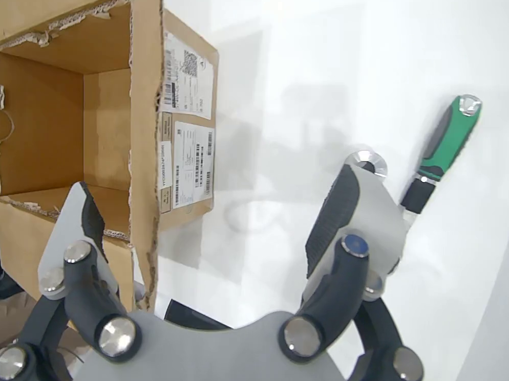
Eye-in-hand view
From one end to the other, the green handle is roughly 87mm.
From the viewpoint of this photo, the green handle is 215mm away.
